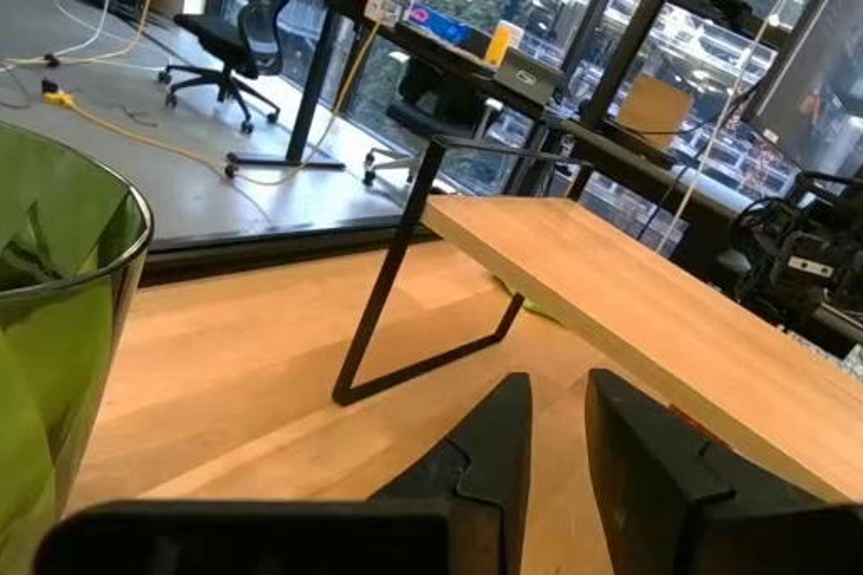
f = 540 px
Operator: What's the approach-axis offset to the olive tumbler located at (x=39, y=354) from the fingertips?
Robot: Approximately 0.9cm
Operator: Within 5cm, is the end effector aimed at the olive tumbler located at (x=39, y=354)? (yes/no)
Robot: No
